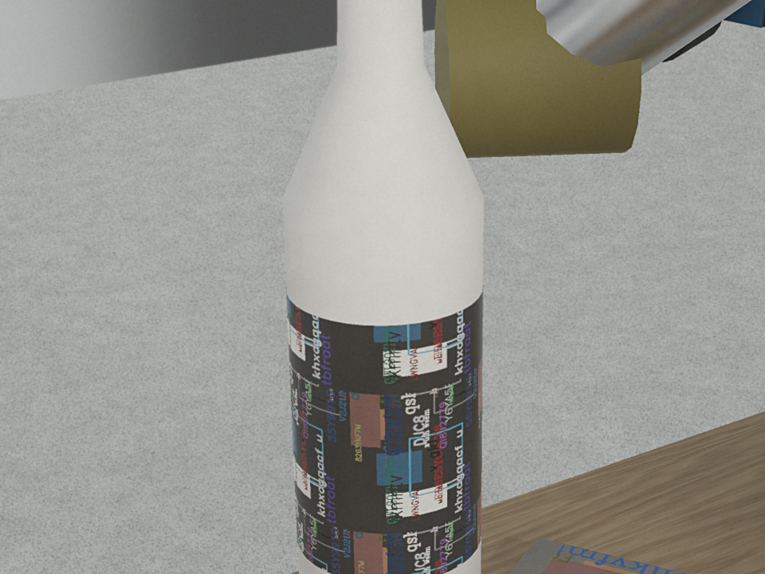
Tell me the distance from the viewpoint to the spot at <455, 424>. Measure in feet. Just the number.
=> 2.0
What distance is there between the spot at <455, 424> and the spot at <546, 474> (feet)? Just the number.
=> 6.6
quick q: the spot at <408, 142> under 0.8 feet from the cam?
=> no
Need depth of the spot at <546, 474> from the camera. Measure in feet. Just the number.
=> 8.4
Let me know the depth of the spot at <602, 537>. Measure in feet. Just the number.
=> 2.4
